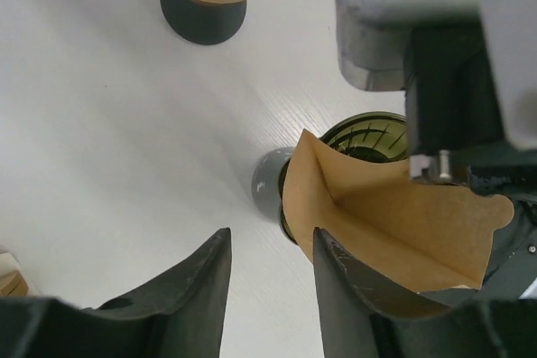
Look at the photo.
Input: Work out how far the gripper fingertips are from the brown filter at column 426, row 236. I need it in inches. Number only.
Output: 4.0
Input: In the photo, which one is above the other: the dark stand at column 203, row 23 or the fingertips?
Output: the dark stand at column 203, row 23
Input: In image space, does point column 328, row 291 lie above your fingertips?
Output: no
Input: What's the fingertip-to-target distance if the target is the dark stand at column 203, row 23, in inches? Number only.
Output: 11.0
